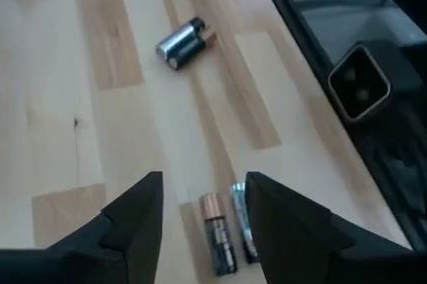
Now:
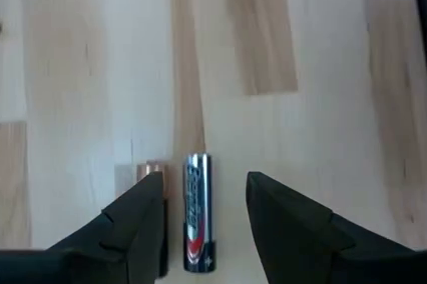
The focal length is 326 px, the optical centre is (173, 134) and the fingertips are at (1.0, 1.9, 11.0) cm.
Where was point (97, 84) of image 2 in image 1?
[156, 152]
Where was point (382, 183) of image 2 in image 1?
[347, 195]
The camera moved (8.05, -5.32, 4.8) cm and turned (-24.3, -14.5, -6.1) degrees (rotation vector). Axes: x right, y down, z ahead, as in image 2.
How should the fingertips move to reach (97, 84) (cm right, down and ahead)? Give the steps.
In image 1: (156, 152)
Lens distortion: small
With the camera's turn undone = (156, 152) rotated by (24.3, 14.5, 6.1) degrees = (248, 9)
Parallax in x = 248 - 97 = 151 px
Pixels from centre = 248 - 173 = 75 px
Depth = (focal length * move right - pixels from centre * move ahead) / parallax = (326 * 8.05 - 75 * 4.8) / 151 = (2624.3 - 360) / 151 = 2264.3 / 151 = 15.0 cm
Right of the camera = (x - centre x) * depth / focal length = (97 - 173) * 15.0 / 326 = -3.5 cm
Down from the camera = (y - centre y) * depth / focal length = (84 - 134) * 15.0 / 326 = -2.3 cm
From the fingertips = (right, down, depth) - fingertips = (-3.5, -2.3, 15.0) - (1.0, 1.9, 11.0) = (-4.5, -4.2, 4.0) cm
Between the fingers? no
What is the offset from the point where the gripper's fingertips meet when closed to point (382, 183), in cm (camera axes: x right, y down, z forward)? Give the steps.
In image 1: (347, 195)
Lens distortion: small
With the camera's turn undone = (347, 195) rotated by (24.3, 14.5, 6.1) degrees = (471, 79)
Parallax in y = 79 - 183 = -104 px
Pixels from centre = 79 - 134 = -55 px
Depth = (focal length * move down - pixels from centre * move ahead) / parallax = (326 * (-5.32) - (-55) * 4.8) / (-104) = (-1734.32 - (-264)) / (-104) = -1470.32 / (-104) = 14.1 cm
Right of the camera = (x - centre x) * depth / focal length = (382 - 173) * 14.1 / 326 = 9.0 cm
Down from the camera = (y - centre y) * depth / focal length = (183 - 134) * 14.1 / 326 = 2.1 cm
From the fingertips = (right, down, depth) - fingertips = (9.0, 2.1, 14.1) - (1.0, 1.9, 11.0) = (8.0, 0.2, 3.1) cm
Between the fingers? no
